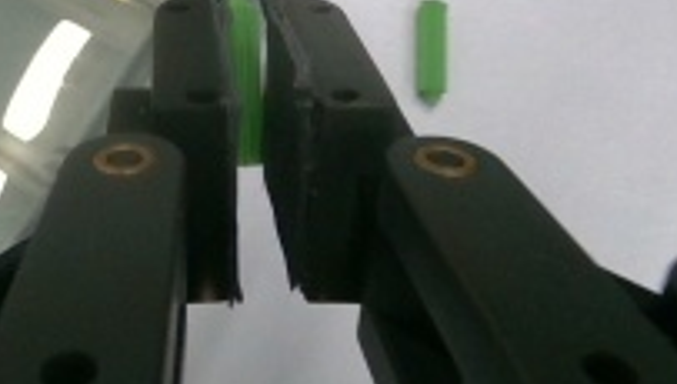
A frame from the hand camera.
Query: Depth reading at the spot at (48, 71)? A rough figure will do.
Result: 16 cm
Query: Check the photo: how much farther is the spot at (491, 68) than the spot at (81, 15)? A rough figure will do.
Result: 3 cm
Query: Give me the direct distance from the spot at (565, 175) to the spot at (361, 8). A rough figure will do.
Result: 6 cm
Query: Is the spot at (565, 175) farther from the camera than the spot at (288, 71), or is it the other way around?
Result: The spot at (565, 175)
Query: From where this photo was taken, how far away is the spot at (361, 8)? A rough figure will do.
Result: 18 cm
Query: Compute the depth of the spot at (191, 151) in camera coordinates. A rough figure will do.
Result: 8 cm
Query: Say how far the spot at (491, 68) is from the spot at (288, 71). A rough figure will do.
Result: 11 cm
